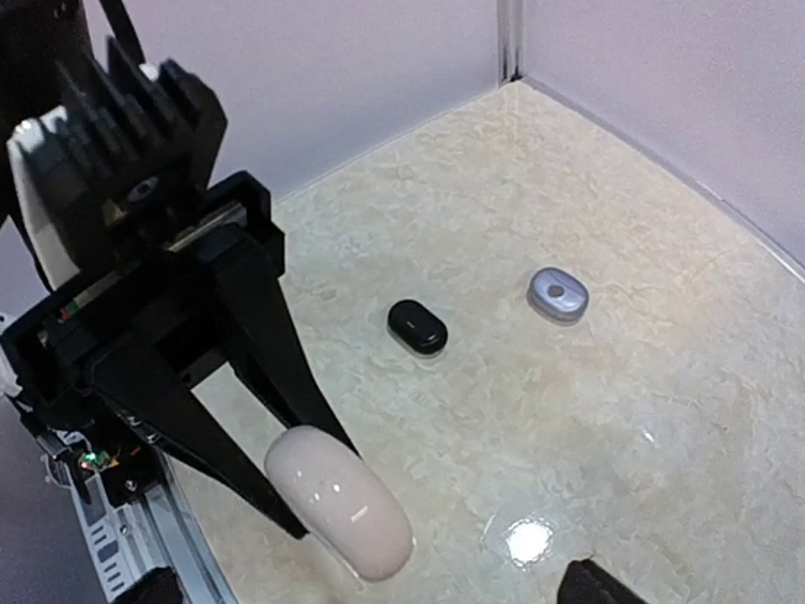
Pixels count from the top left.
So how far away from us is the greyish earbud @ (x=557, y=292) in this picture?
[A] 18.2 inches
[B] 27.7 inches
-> [A] 18.2 inches
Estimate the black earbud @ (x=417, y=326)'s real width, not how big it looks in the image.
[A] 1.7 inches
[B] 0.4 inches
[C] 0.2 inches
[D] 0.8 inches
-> [A] 1.7 inches
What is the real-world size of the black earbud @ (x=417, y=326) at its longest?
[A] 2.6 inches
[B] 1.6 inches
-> [A] 2.6 inches
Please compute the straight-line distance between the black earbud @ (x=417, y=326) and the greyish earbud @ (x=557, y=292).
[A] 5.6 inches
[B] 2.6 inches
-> [A] 5.6 inches
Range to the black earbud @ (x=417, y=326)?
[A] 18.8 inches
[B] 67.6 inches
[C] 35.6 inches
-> [A] 18.8 inches
